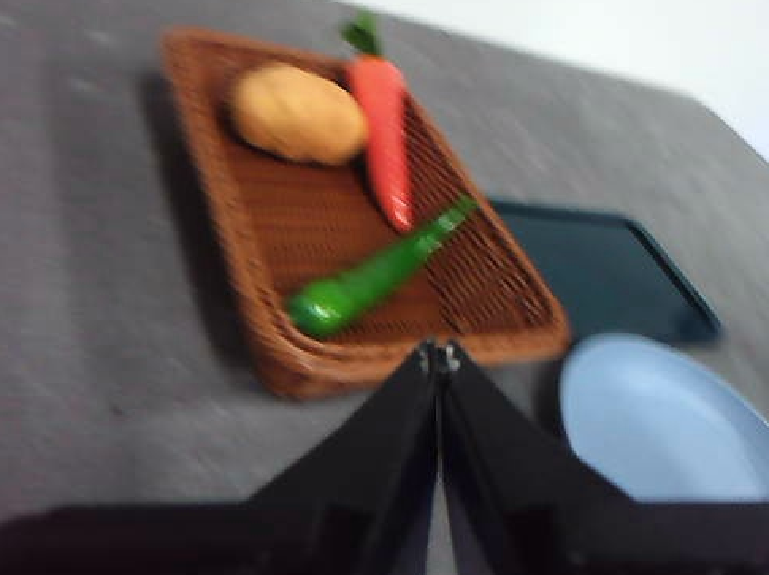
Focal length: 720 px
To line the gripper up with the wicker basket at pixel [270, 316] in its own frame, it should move 7.5 centimeters left and 8.1 centimeters down.
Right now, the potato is 36.6 centimeters from the gripper tips.
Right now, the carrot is 39.5 centimeters from the gripper tips.
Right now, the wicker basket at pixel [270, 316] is 20.3 centimeters from the gripper tips.
